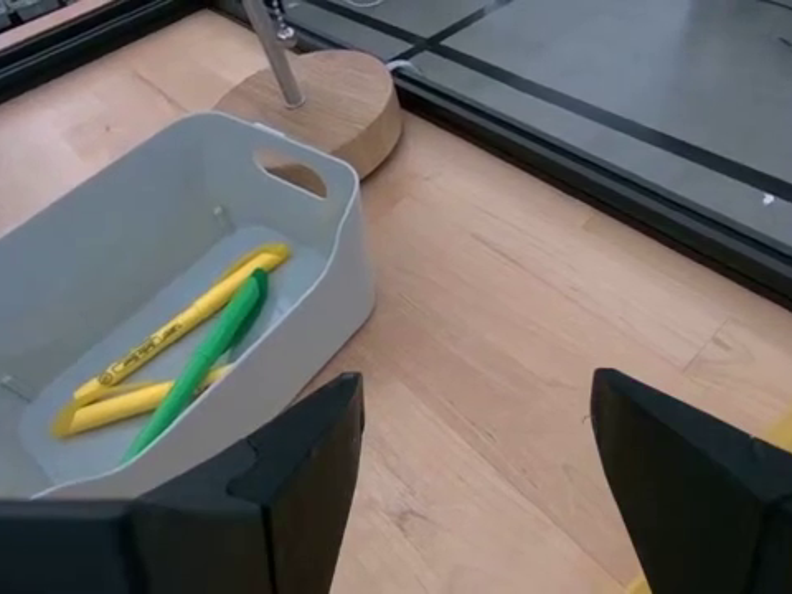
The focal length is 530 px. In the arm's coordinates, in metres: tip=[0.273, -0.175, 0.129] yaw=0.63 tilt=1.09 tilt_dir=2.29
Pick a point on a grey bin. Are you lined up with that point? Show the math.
Grey bin: pixel (89, 297)
Spot straight below the gripper: (500, 568)
Offset right in the picture ≈ -0.211 m
Offset up in the picture ≈ 0.134 m
Picture right, in the arm's axes = (cos(yaw), sin(yaw)) = (cos(0.63), sin(0.63)) = (0.808, 0.589)
Picture up, in the arm's axes = (-sin(yaw), cos(yaw)) = (-0.589, 0.808)
Move = offset right × picture right + offset up × picture up = -0.211 × (0.808, 0.589) + 0.134 × (-0.589, 0.808) = (-0.249, -0.016) m
Goal = tip + move = (0.273, -0.175) + (-0.249, -0.016) = (0.024, -0.191) m
Distance to move = √((-0.249)² + (-0.016)²) = 0.250 m
Lined up (within 0.02 m)? 0.250 ≥ 0.02, so no
